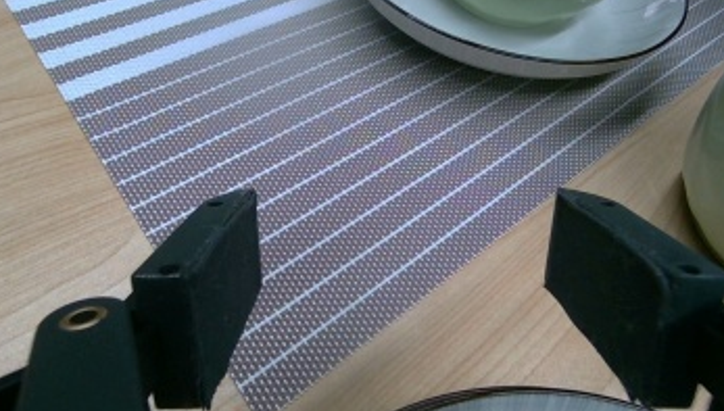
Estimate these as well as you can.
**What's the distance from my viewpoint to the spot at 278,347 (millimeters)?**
146 millimeters.

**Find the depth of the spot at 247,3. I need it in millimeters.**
233 millimeters.

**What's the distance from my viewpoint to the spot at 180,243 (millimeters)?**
75 millimeters.

